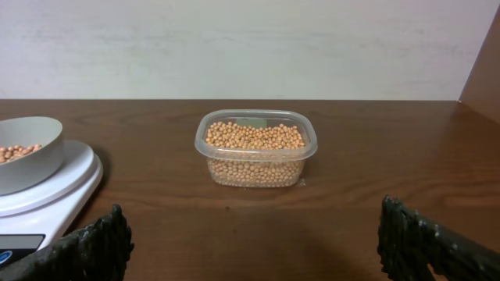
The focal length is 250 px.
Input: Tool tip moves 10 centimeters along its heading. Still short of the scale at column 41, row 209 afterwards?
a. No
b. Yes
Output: b
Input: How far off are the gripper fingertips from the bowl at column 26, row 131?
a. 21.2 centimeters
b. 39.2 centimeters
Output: b
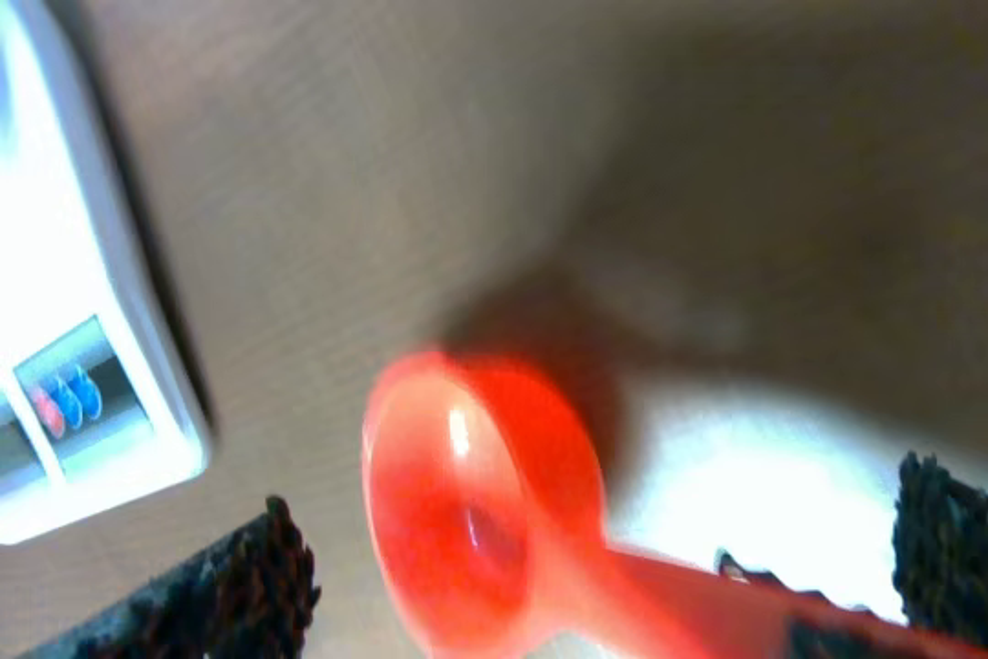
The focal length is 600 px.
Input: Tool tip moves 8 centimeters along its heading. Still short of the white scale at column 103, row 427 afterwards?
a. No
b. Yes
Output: b
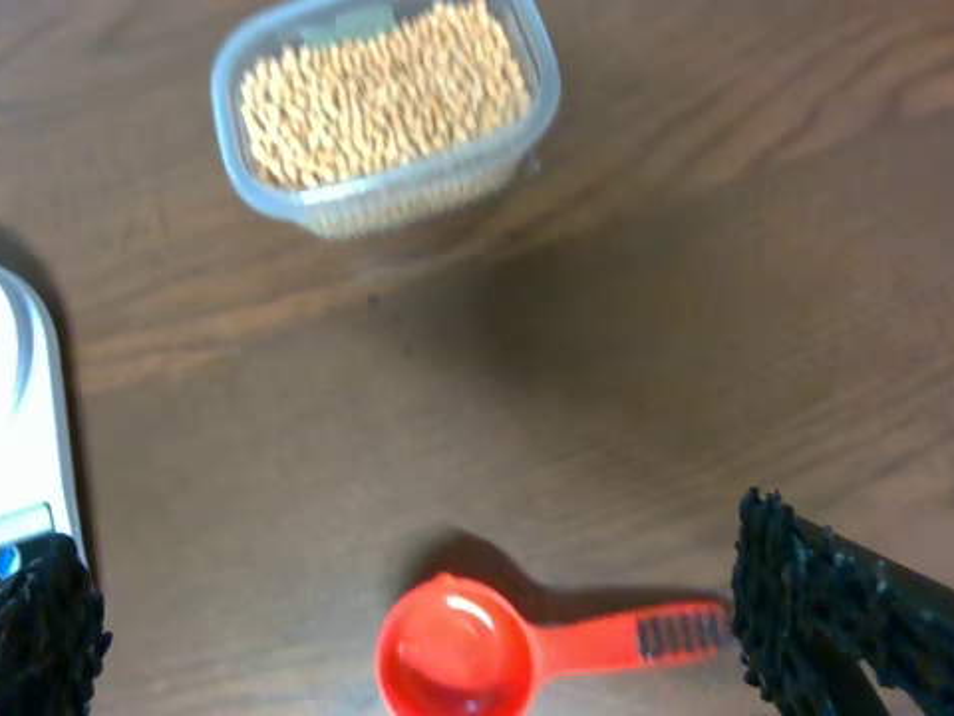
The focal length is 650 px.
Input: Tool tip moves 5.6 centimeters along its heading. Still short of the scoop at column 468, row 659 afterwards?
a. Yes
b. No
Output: a
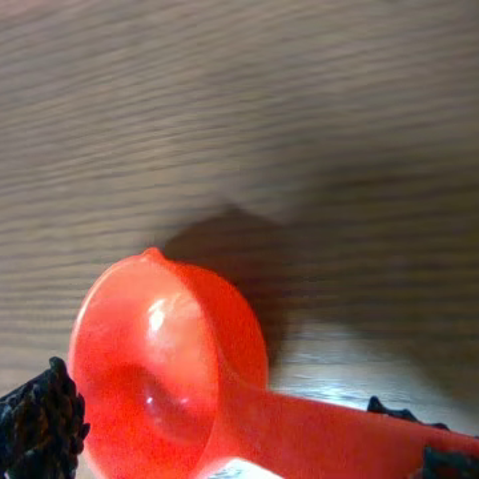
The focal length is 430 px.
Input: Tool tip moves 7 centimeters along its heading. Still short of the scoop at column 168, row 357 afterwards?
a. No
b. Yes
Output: a
